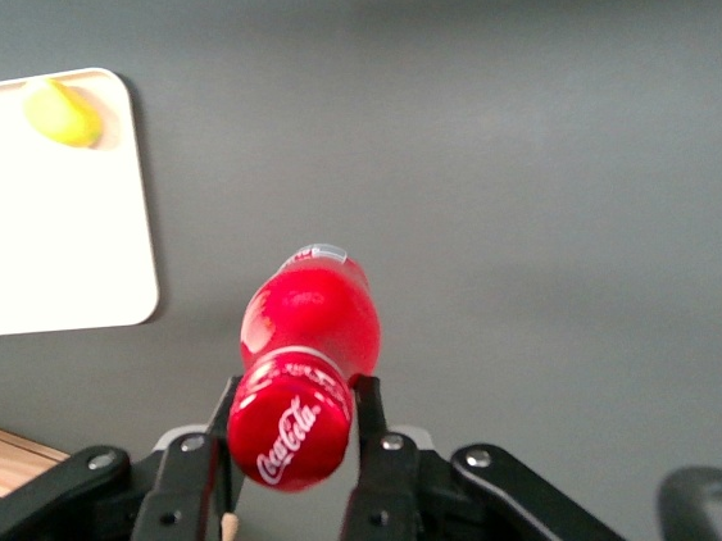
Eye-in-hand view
1. If I'm looking through this camera, how far away is the lemon?
46.8 cm
2. I'd like to know the width of the red cap.
2.6 cm
3. How wide does the lemon measure?
5.2 cm
4. From the camera's point of view, is the bottle or the red cap farther away?
The bottle
5. need distance the red cap at column 290, row 413 to the lemon at column 57, row 110
47.1 cm
